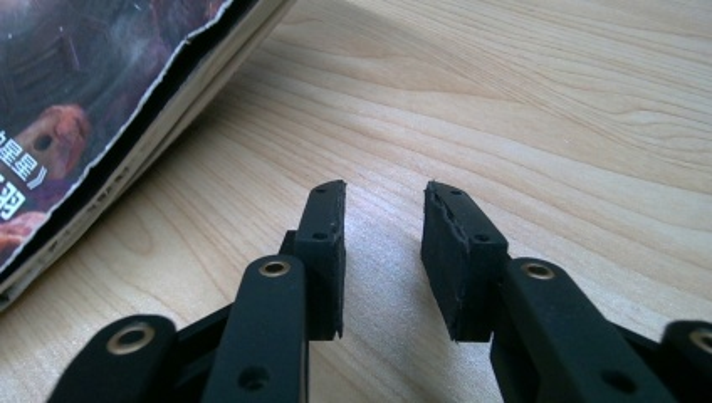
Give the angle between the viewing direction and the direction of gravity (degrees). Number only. 35
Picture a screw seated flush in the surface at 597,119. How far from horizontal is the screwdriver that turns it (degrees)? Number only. 90
